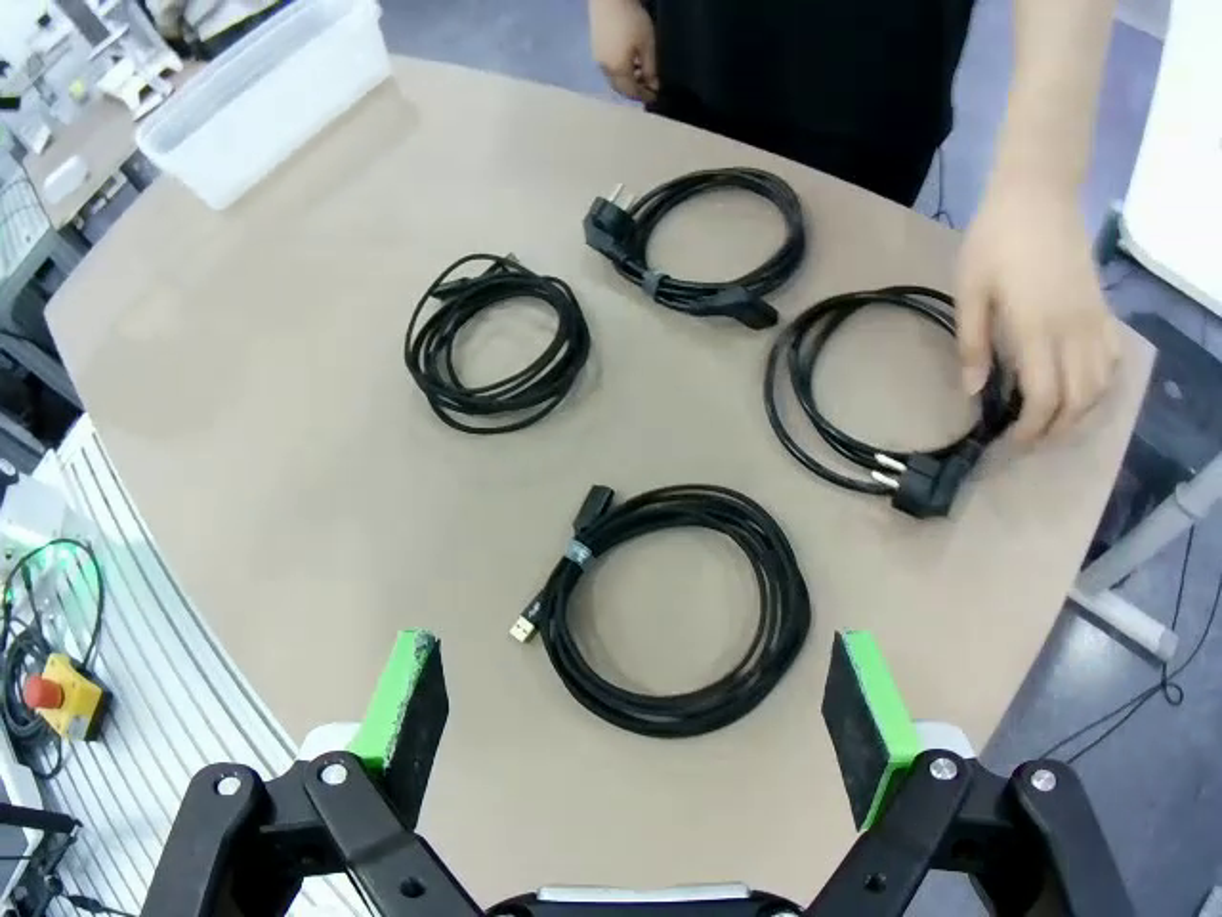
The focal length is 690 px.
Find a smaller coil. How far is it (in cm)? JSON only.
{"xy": [428, 356], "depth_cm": 51.3}
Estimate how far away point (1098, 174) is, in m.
1.53
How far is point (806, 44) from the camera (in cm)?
53.8
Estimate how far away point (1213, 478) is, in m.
0.65
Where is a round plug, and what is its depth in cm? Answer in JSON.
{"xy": [611, 228], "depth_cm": 50.9}
